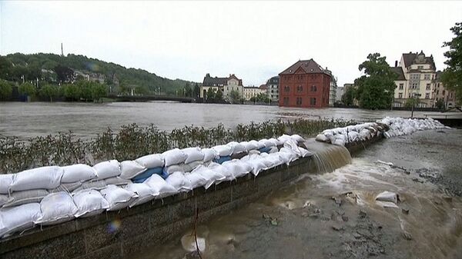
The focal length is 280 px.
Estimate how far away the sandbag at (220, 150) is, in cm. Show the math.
Endpoints: (213, 149), (231, 147)
Real size ≈ 30.2 cm
Size in pixels = √((231 - 213)² + (149 - 147)²) = 18 px
Depth = focal length · real size / size in pixels = 280 · 30.2 / 18 = 469.8 cm
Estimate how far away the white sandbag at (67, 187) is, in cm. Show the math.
Endpoints: (48, 190), (79, 186)
Real size ≈ 32.0 cm
Size in pixels = √((79 - 48)² + (190 - 186)²) = 31 px
Depth = focal length · real size / size in pixels = 280 · 32.0 / 31 = 289.0 cm
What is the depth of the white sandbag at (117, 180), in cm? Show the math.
Endpoints: (104, 180), (130, 180)
Real size ≈ 31.1 cm
Size in pixels = 130 - 104 = 26 px
Depth = focal length · real size / size in pixels = 280 · 31.1 / 26 = 334.9 cm
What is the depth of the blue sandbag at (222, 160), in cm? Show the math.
Endpoints: (215, 162), (230, 155)
Real size ≈ 27.8 cm
Size in pixels = √((230 - 215)² + (162 - 155)²) = 17 px
Depth = focal length · real size / size in pixels = 280 · 27.8 / 17 = 457.9 cm
